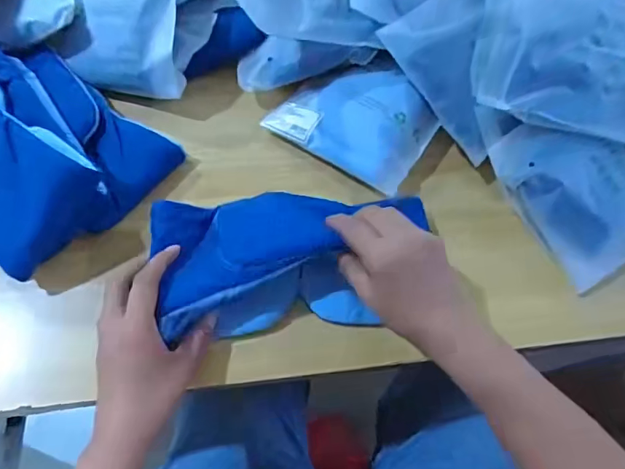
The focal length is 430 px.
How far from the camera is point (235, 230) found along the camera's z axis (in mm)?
375

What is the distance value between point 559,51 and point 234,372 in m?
0.455

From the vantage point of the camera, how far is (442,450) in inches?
19.02

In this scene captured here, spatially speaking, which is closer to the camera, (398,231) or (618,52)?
(398,231)

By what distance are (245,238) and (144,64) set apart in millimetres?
230

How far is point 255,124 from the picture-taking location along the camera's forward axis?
19.14 inches

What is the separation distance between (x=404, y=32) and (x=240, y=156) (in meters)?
0.213

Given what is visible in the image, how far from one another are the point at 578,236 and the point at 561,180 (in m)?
0.057

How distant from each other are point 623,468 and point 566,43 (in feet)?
1.141

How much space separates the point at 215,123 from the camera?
48.6 centimetres

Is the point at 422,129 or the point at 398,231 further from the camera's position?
the point at 422,129

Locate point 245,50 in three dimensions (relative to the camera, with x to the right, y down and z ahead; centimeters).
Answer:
(-7.7, -21.3, 49.7)

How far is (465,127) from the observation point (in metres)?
0.443

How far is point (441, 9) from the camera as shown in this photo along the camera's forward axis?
1.486ft

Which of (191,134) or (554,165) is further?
(191,134)

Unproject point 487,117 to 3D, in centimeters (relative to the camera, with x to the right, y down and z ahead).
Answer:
(17.8, -11.9, 43.7)

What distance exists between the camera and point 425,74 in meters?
0.447

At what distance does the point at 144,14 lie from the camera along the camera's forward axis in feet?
1.470

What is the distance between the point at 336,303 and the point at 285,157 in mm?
172

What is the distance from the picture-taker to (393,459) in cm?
49.2

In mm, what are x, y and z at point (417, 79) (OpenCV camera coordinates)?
(108, -161, 446)
